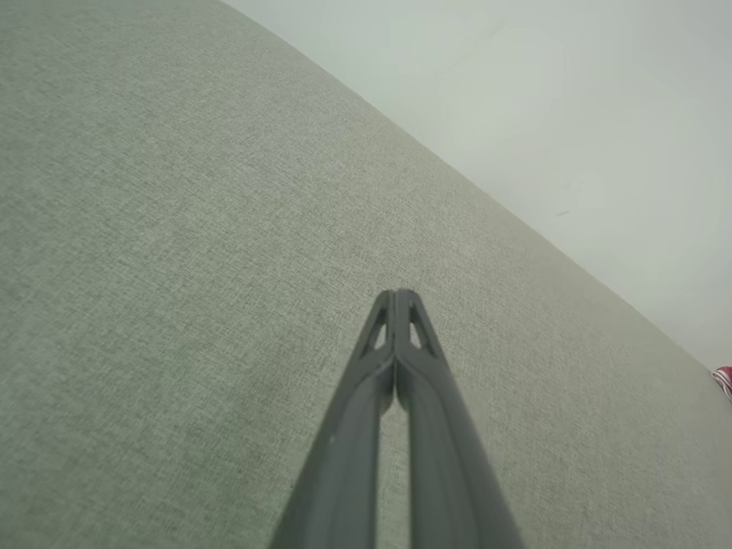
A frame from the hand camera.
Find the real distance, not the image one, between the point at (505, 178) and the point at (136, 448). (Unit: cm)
63.1 cm.
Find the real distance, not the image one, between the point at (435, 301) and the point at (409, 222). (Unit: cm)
7.5 cm.
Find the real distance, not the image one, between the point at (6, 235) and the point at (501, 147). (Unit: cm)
61.0 cm.
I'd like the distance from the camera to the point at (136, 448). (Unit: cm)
13.3 cm.
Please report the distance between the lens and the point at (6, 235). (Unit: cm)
15.1 cm.
